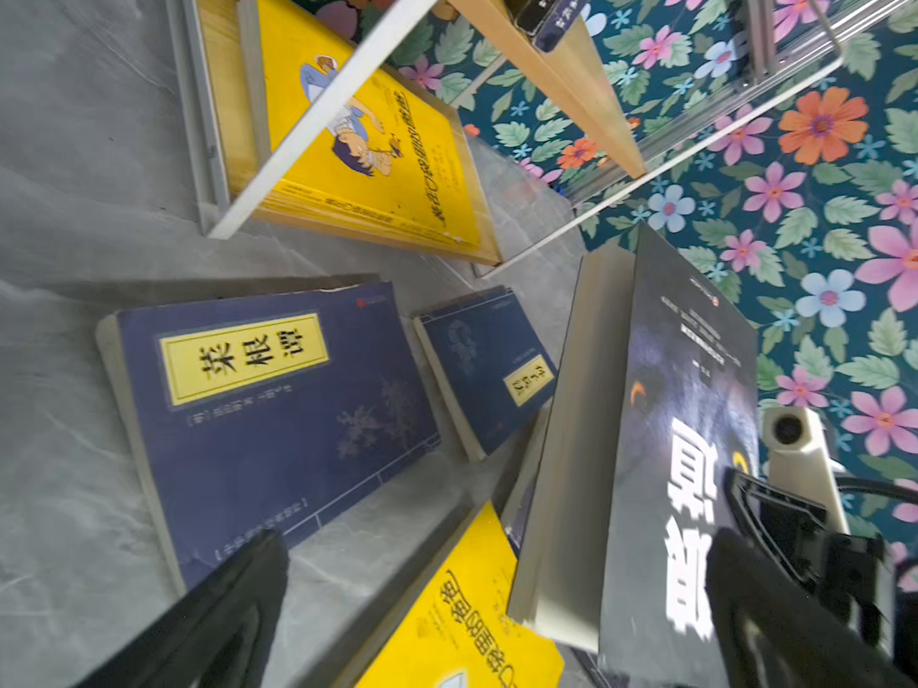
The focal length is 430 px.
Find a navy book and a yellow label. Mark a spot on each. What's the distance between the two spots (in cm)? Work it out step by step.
Navy book: pixel (275, 410), depth ~ 24.2 cm
Yellow label: pixel (215, 362), depth ~ 22.1 cm
Gap across the image ~ 3.4 cm
Depth gap = 24.2 - 22.1 = 2.1 cm
Distance = sqrt(gap across the image**2 + depth gap**2) = sqrt(3.4**2 + 2.1**2) = 4.0 cm
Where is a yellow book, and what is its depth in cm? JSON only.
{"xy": [458, 644], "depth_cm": 28.0}
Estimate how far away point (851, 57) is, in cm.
70.4
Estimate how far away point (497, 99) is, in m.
0.632
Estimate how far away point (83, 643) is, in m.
0.166
